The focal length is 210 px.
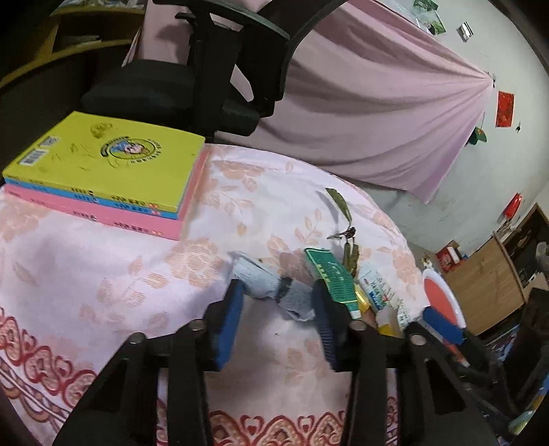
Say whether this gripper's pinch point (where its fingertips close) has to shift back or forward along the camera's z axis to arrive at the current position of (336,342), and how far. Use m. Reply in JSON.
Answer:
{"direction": "back", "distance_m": 0.060}

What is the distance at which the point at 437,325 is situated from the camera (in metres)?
0.147

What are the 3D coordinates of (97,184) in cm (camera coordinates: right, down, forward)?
(-13.0, -3.5, 11.1)

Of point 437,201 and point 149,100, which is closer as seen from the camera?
point 149,100

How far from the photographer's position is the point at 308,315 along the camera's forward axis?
0.126m

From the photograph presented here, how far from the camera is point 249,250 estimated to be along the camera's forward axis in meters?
0.152

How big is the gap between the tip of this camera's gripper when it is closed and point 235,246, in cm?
4.1

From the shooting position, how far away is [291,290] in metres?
0.124

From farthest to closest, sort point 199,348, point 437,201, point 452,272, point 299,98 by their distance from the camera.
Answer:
point 452,272 > point 437,201 > point 299,98 > point 199,348

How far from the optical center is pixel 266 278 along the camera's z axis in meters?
0.124

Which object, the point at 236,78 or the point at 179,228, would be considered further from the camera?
the point at 236,78

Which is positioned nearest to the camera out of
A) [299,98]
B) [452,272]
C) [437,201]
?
[299,98]

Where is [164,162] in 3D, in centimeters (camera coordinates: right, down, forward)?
(-9.7, -6.0, 15.8)

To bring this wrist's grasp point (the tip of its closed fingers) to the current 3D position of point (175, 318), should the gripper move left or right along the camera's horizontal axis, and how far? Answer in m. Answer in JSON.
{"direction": "left", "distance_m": 0.052}

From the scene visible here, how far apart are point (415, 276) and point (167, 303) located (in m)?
0.300

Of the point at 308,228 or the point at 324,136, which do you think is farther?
the point at 324,136

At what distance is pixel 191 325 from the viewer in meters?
0.075

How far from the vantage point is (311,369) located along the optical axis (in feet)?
0.361

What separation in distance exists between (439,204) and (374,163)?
91.6cm

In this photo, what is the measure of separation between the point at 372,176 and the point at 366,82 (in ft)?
1.813

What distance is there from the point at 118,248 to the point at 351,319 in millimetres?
132

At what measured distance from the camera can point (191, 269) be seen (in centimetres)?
11.9

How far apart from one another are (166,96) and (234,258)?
36.0 centimetres

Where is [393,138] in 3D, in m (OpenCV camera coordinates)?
(0.624, -0.498, 0.917)

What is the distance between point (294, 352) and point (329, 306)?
48mm

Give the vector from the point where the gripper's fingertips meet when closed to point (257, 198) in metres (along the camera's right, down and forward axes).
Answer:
(-0.016, -0.065, 0.057)

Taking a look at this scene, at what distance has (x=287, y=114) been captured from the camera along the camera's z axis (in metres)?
0.825
